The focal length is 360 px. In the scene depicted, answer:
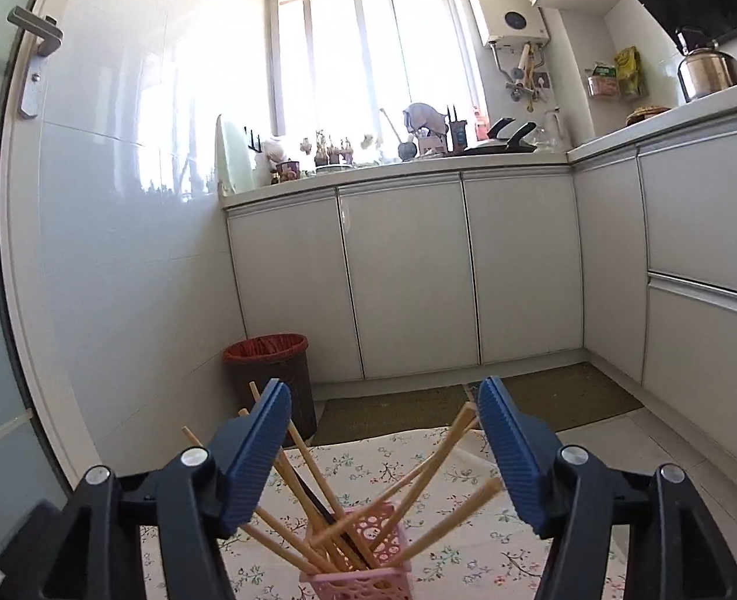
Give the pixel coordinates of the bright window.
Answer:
[369, 54]

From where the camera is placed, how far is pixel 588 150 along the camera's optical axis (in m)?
0.864

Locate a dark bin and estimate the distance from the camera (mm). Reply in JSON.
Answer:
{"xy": [275, 370], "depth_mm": 953}

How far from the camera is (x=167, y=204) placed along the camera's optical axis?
0.829 meters

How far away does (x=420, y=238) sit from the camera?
112.8cm

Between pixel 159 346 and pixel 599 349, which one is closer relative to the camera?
pixel 159 346

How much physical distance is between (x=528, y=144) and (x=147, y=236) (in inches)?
51.43

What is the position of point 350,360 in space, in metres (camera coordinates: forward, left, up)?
(1.236, 0.061, -0.208)

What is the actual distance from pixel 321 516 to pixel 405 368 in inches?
38.93

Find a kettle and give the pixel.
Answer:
(707, 66)

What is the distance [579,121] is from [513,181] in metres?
0.689

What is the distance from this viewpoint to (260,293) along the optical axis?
1.210 meters

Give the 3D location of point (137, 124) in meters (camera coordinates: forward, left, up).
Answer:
(0.675, 0.579, 0.428)

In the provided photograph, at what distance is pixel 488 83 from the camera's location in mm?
1486

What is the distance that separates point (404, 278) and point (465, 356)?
34.6 cm

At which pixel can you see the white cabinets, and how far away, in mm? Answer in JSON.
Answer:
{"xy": [409, 270], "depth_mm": 1152}

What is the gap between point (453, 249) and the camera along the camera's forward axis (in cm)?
112.5

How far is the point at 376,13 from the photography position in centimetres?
158.0

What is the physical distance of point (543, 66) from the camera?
4.600ft

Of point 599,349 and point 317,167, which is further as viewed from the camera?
point 317,167

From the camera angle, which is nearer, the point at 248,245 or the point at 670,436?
the point at 670,436
